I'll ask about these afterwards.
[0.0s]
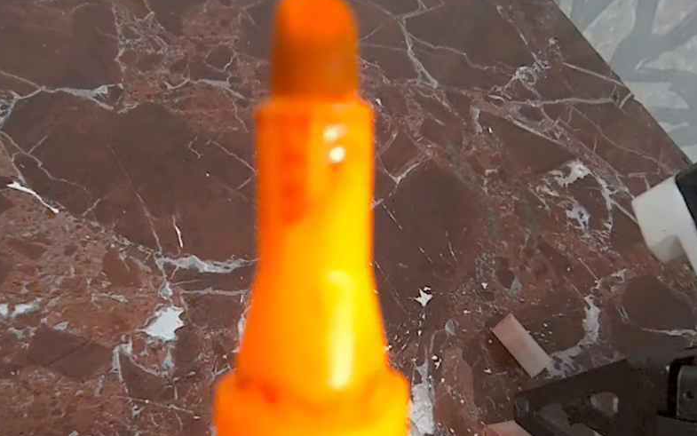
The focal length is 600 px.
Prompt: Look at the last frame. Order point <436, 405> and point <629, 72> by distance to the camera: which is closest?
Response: point <436, 405>

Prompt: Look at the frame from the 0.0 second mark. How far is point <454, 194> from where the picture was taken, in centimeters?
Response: 43.8

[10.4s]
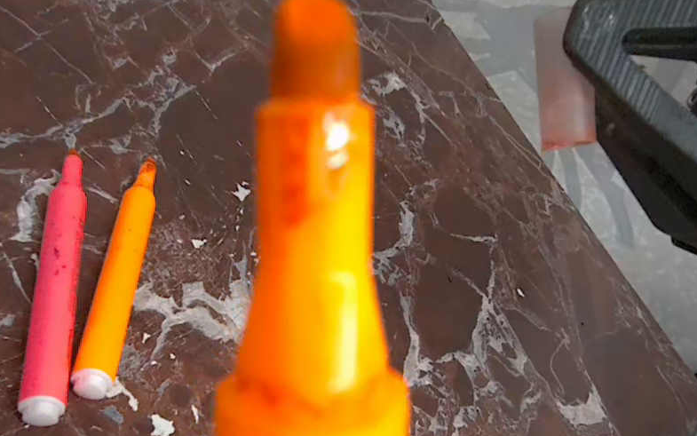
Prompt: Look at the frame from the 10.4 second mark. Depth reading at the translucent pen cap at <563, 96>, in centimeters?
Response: 18.6

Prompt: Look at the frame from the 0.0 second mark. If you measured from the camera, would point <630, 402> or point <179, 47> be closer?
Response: point <630, 402>

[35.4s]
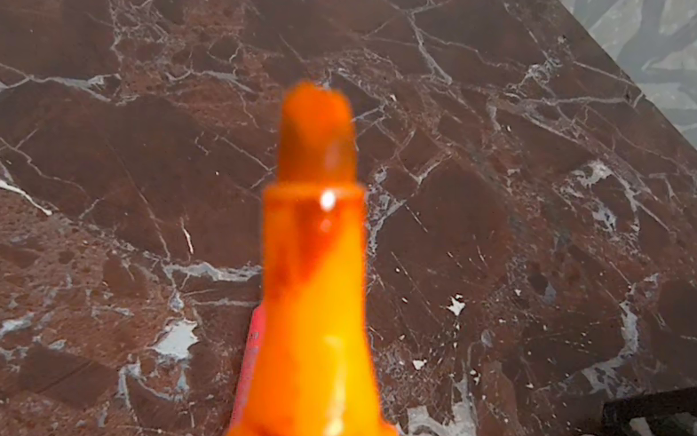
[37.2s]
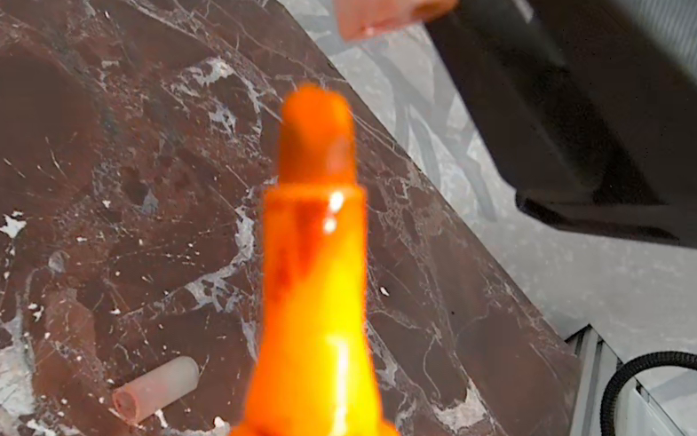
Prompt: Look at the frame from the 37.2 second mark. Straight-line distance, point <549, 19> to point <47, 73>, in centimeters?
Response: 31.6

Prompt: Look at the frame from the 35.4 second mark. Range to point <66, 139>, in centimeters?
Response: 28.9

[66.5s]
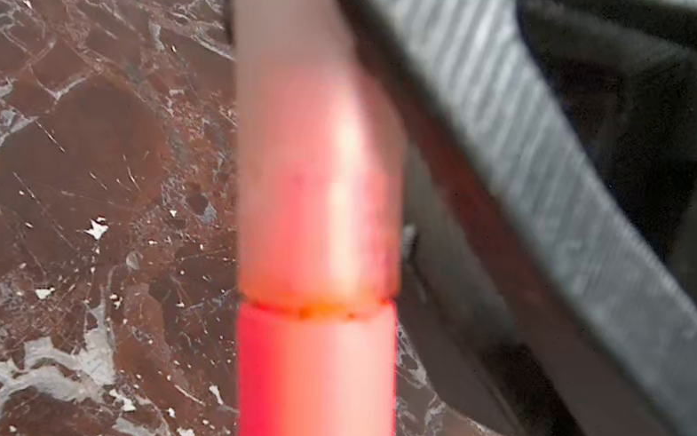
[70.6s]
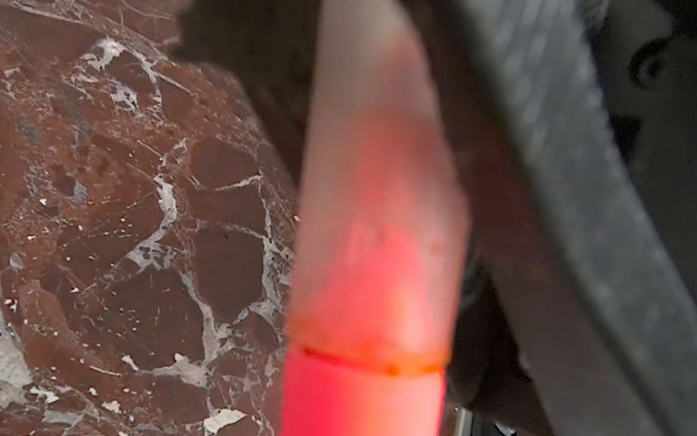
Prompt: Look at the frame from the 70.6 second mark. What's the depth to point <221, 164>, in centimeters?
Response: 47.9

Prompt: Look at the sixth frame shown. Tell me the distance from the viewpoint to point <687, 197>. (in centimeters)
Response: 7.5

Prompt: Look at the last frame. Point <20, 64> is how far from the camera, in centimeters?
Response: 41.9

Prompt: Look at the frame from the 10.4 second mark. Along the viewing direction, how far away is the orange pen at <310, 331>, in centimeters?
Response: 4.2

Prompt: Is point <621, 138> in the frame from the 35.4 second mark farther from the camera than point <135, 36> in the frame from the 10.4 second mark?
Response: yes

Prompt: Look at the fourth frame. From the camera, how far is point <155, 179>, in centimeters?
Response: 33.4

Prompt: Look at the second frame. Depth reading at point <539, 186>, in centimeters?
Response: 60.4

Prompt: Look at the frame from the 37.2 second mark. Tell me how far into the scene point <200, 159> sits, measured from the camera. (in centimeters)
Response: 37.3

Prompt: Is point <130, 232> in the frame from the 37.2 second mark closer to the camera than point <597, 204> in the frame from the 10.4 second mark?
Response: yes

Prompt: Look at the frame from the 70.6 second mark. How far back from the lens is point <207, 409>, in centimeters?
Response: 31.7

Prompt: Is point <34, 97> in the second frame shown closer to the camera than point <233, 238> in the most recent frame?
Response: yes

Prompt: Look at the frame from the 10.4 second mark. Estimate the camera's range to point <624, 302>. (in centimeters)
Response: 58.1

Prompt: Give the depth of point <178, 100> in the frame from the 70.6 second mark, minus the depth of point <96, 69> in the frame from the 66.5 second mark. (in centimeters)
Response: 11.8

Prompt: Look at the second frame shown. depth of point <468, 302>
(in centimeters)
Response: 41.7

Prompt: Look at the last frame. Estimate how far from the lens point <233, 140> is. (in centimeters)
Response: 51.1

